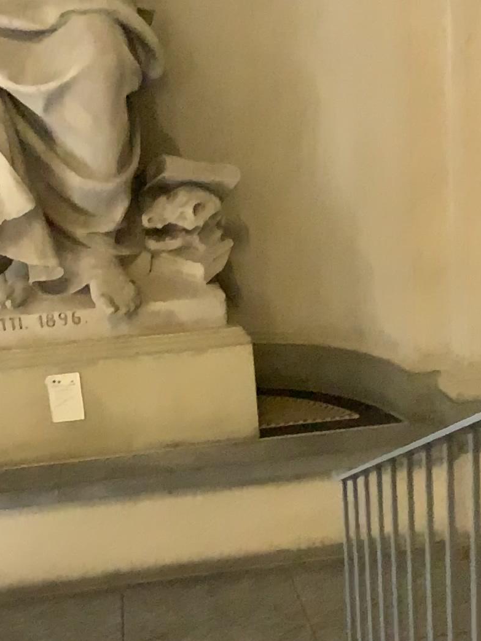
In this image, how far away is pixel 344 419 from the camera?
454 centimetres

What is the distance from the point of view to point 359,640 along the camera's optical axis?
2.23m

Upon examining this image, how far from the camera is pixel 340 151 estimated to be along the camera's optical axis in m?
4.49

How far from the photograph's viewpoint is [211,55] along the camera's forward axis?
4.94 metres

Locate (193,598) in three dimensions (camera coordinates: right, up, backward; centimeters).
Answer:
(-19, -112, -389)

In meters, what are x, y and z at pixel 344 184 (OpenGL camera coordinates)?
(0.47, 0.62, -4.50)

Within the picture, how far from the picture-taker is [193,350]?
13.5ft

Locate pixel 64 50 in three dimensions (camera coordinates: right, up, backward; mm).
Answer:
(-660, 1006, -3703)

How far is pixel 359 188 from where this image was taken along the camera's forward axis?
443cm

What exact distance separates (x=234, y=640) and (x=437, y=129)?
7.12ft

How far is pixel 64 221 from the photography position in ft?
13.3

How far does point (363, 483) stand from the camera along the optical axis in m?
2.06

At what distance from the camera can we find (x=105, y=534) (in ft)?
13.1

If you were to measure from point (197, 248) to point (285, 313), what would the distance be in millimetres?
907
